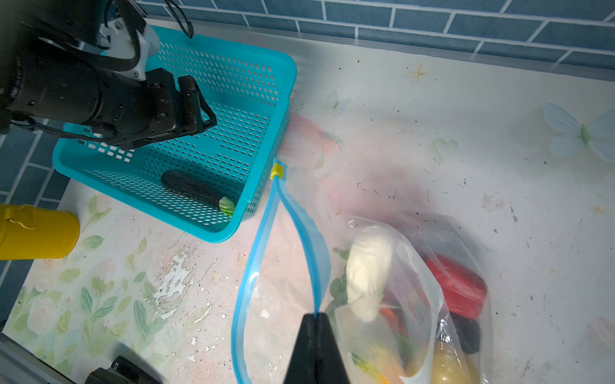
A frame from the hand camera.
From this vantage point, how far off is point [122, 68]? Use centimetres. 19.5
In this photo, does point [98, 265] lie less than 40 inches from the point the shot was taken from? Yes.
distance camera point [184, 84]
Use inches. 9.9
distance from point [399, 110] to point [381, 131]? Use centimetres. 4.7
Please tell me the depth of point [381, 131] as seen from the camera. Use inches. 14.8
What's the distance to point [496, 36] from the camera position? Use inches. 14.0
